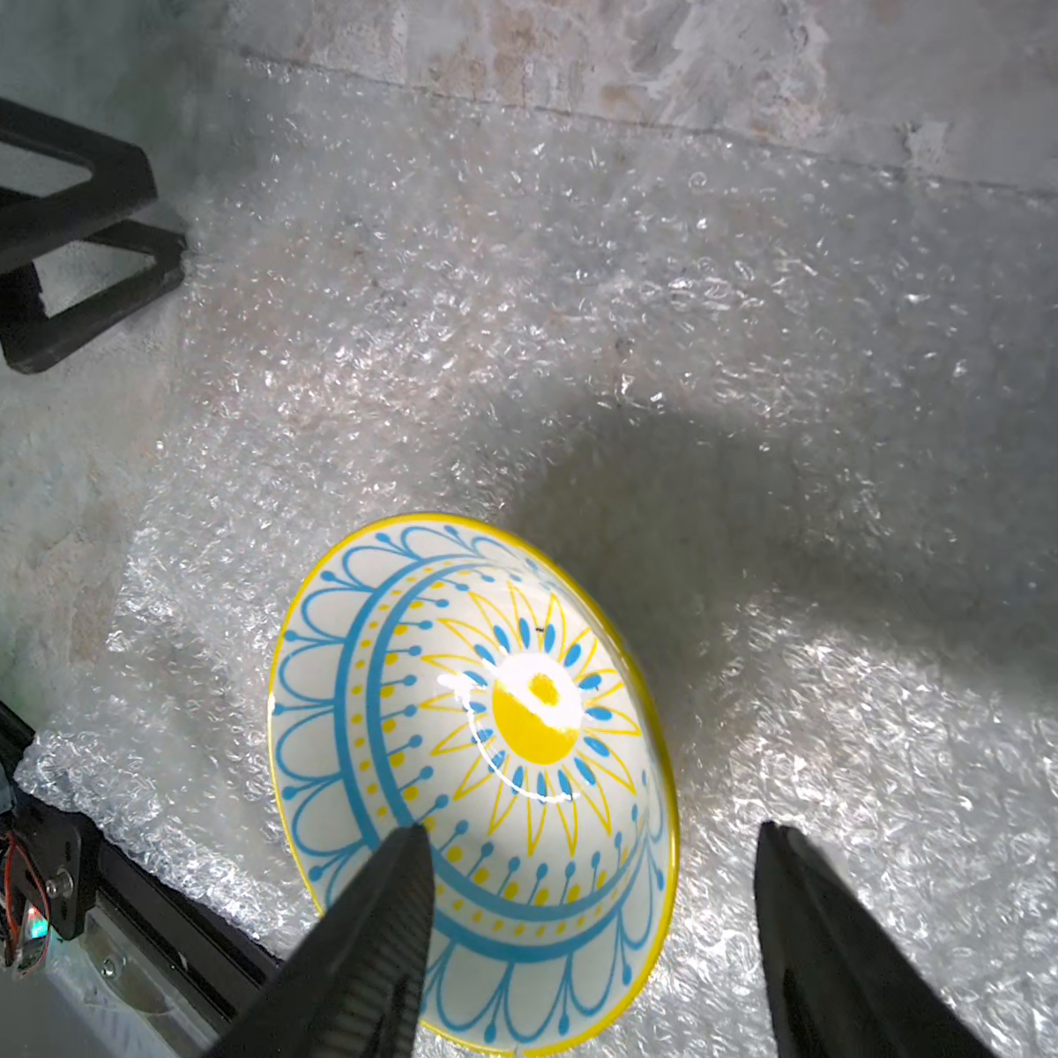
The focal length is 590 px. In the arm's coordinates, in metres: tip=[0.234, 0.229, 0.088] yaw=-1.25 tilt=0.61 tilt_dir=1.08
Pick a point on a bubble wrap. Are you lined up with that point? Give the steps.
Bubble wrap: pixel (956, 465)
Spot straight below the gripper: (703, 704)
Offset right in the picture ≈ 0.060 m
Offset up in the picture ≈ 0.063 m
Picture right, in the arm's axes = (cos(yaw), sin(yaw)) = (cos(-1.25), sin(-1.25)) = (0.315, -0.949)
Picture up, in the arm's axes = (-sin(yaw), cos(yaw)) = (0.949, 0.315)
Move = offset right × picture right + offset up × picture up = 0.060 × (0.315, -0.949) + 0.063 × (0.949, 0.315) = (0.079, -0.037) m
Goal = tip + move = (0.234, 0.229) + (0.079, -0.037) = (0.313, 0.192) m
Distance to move = √(0.079² + (-0.037)²) = 0.087 m
Lined up (within 0.02 m)? 0.087 ≥ 0.02, so no
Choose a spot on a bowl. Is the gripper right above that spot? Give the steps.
Bowl: pixel (462, 707)
Spot straight below the gripper: (703, 704)
Offset right in the picture ≈ -0.064 m
Offset up in the picture ≈ -0.002 m
Picture right, in the arm's axes = (cos(yaw), sin(yaw)) = (cos(-1.25), sin(-1.25)) = (0.315, -0.949)
Picture up, in the arm's axes = (-sin(yaw), cos(yaw)) = (0.949, 0.315)
Move = offset right × picture right + offset up × picture up = -0.064 × (0.315, -0.949) + (-0.002) × (0.949, 0.315) = (-0.022, 0.060) m
Goal = tip + move = (0.234, 0.229) + (-0.022, 0.060) = (0.212, 0.289) m
Distance to move = √((-0.022)² + 0.060²) = 0.064 m
Lined up (within 0.02 m)? 0.064 ≥ 0.02, so no
